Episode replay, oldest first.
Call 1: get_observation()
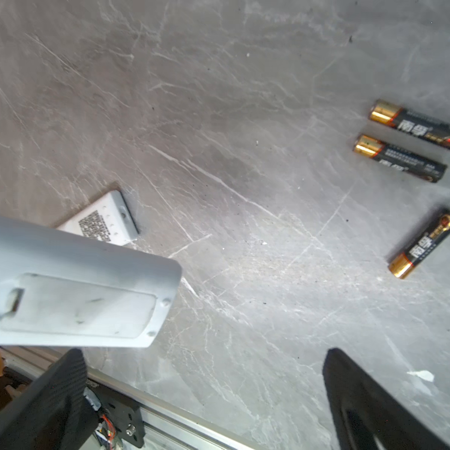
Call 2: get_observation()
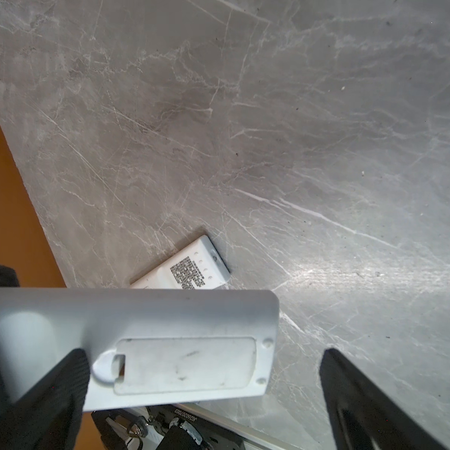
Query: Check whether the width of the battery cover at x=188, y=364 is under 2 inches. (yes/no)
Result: yes
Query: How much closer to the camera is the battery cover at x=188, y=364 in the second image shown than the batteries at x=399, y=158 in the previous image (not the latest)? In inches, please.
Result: 1.1 inches
